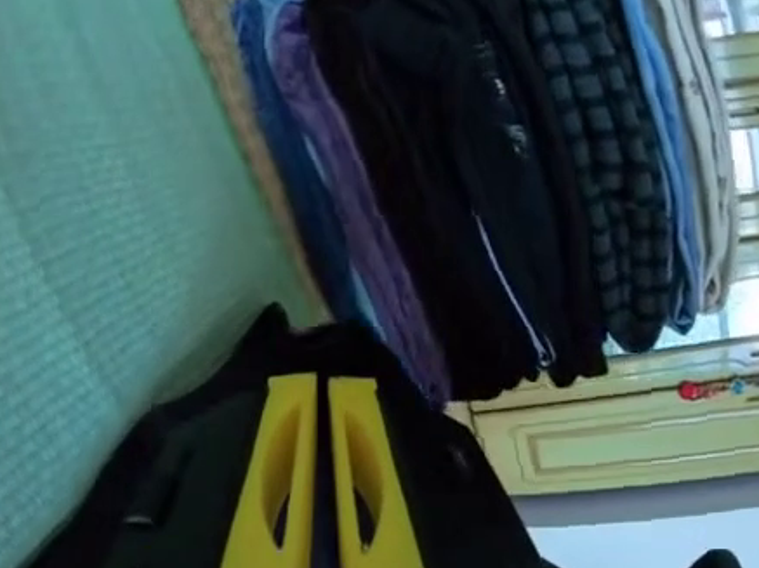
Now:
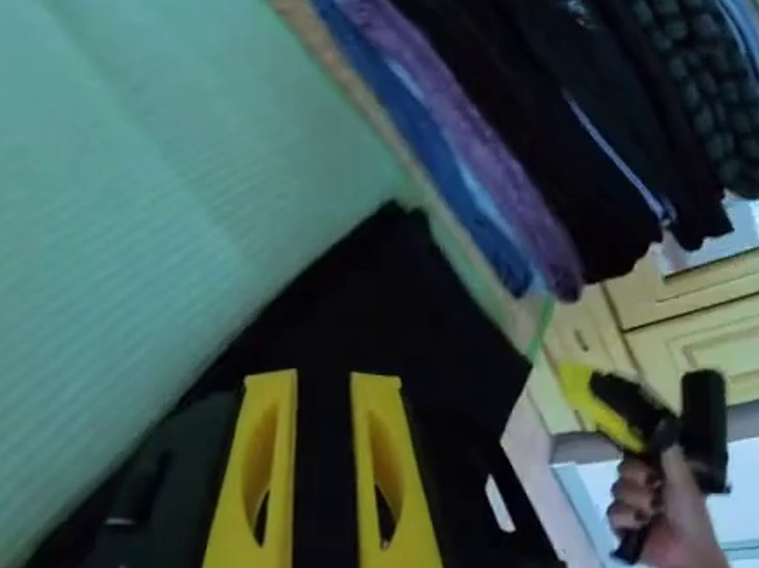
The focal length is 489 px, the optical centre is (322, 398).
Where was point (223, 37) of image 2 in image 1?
[132, 74]
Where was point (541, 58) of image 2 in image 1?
[462, 176]
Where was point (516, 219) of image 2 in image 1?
[393, 326]
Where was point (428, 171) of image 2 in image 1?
[312, 263]
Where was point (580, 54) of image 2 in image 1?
[504, 182]
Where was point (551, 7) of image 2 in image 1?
[491, 127]
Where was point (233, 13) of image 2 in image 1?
[152, 46]
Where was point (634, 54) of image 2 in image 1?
[558, 194]
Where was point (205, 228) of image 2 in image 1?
[58, 317]
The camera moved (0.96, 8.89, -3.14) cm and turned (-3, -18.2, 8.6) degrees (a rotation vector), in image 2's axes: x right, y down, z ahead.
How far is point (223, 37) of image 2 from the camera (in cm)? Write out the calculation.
Same point in image 1: (132, 74)
Lens distortion: too large to triangulate
Depth ≈ 44.7 cm
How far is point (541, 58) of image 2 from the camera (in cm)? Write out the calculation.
Same point in image 1: (462, 176)
Lens distortion: too large to triangulate
Depth ≈ 45.1 cm
